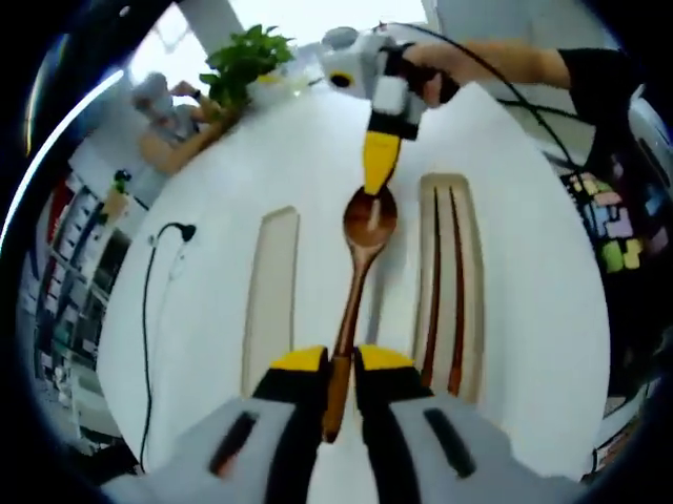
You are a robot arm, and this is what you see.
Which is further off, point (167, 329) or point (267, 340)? Point (167, 329)
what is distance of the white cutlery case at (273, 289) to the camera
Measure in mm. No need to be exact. 218 mm
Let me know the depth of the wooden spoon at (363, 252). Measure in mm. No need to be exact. 155 mm
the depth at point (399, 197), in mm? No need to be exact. 227 mm
